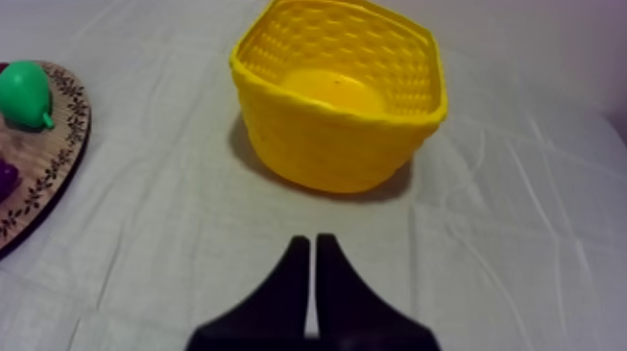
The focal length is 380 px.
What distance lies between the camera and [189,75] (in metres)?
0.417

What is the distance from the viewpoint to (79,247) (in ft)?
0.829

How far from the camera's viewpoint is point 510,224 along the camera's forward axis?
1.181ft

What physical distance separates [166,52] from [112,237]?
0.274 metres

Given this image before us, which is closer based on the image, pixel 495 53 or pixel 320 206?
pixel 320 206

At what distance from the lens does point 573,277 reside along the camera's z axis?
1.074ft

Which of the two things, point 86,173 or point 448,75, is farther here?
point 448,75

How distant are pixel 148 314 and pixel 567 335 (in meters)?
0.374

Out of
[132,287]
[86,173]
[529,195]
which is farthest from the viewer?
[529,195]

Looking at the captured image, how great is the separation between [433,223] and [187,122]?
26.4 cm

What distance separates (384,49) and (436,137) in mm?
122

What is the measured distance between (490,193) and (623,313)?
23.3cm

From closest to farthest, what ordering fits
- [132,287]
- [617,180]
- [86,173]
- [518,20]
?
[132,287], [86,173], [617,180], [518,20]

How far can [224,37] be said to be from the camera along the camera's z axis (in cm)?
48.6

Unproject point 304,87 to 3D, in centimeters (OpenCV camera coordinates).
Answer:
(-1.0, -10.3, 43.2)

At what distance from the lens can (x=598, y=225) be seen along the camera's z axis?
0.392 metres

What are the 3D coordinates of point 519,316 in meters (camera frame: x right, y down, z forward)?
(0.188, 0.130, 0.286)

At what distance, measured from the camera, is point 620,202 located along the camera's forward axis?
44.1cm

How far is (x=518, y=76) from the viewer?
0.621m

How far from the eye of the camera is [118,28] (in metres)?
0.464

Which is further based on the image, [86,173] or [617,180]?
[617,180]

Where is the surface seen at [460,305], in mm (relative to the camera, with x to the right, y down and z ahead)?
(125, 111, 287)

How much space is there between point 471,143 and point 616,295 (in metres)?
0.273
